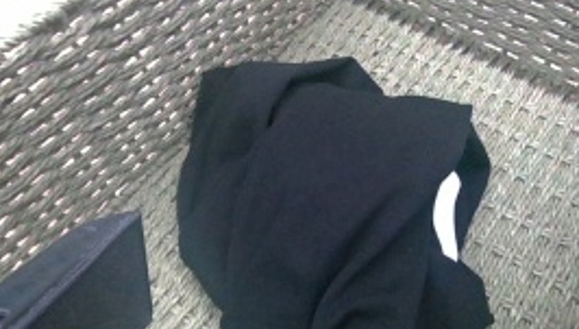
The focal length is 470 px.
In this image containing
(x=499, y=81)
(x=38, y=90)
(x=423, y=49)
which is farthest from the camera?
(x=423, y=49)

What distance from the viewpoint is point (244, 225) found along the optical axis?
0.21 metres

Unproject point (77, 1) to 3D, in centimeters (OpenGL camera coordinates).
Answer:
(-8.8, 6.8, -20.9)

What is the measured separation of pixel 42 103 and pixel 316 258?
5.45 inches

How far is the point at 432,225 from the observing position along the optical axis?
213mm

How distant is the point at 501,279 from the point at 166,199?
0.19 meters

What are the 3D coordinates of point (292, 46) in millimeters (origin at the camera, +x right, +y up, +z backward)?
(3, 84, -346)

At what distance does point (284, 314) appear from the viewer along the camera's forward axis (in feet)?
0.62

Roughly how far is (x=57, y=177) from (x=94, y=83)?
5.2cm

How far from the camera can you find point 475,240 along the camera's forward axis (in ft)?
0.82

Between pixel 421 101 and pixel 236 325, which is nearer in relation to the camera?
pixel 236 325

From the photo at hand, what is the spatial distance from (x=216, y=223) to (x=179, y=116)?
9.0 centimetres

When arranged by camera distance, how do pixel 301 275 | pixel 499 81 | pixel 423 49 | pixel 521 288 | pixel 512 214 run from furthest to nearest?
pixel 423 49, pixel 499 81, pixel 512 214, pixel 521 288, pixel 301 275

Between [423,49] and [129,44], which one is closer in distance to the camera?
[129,44]

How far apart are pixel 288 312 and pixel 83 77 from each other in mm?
142

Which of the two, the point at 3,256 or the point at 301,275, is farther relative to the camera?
the point at 3,256

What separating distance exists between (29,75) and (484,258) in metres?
0.23

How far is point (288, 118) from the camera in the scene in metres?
0.24

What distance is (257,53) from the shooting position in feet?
1.09

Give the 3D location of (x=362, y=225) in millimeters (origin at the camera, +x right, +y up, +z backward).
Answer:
(31, -25, -193)

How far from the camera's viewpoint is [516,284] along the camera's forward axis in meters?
0.24

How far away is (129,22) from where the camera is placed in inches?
9.20

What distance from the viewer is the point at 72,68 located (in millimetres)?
222
